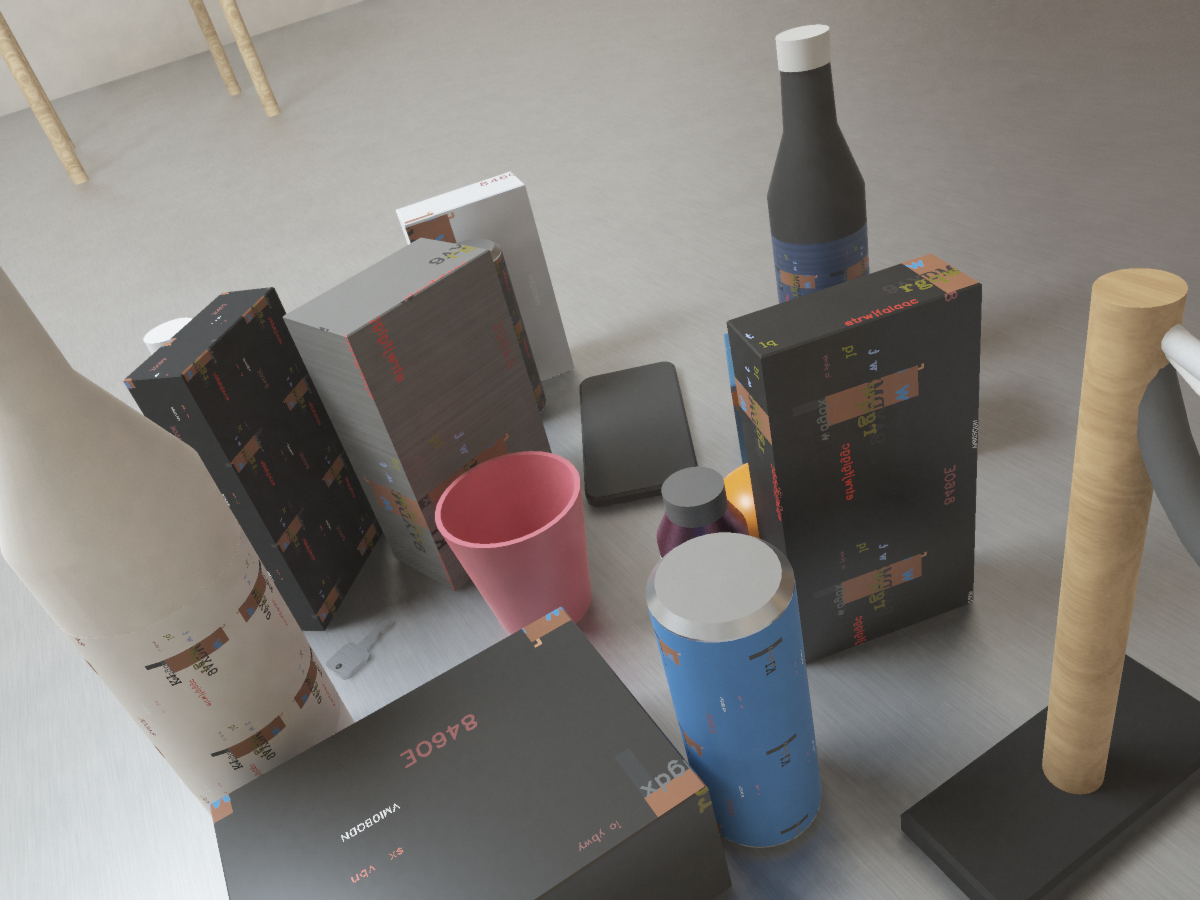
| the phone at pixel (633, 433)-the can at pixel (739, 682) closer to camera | the can |
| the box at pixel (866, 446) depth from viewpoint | 384 mm |
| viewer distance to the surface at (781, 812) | 361 mm |
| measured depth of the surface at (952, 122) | 991 mm |
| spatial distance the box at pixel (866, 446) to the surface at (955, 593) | 116 mm |
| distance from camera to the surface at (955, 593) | 449 mm |
